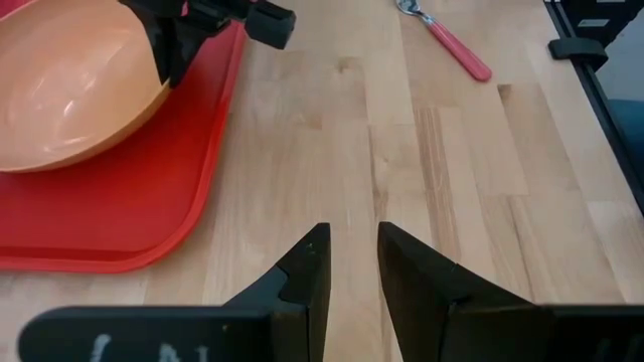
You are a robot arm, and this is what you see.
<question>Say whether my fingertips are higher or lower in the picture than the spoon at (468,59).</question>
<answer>lower</answer>
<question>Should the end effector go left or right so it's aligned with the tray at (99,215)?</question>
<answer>left</answer>
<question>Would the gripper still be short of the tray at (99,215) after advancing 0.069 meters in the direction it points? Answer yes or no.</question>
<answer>yes</answer>
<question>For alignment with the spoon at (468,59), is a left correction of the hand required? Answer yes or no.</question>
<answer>no</answer>
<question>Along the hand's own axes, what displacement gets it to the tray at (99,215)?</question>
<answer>left 213 millimeters, then down 70 millimeters, then forward 165 millimeters</answer>
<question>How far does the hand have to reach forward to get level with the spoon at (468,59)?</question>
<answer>288 millimeters</answer>
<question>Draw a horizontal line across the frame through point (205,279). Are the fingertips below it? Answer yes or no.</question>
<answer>no</answer>
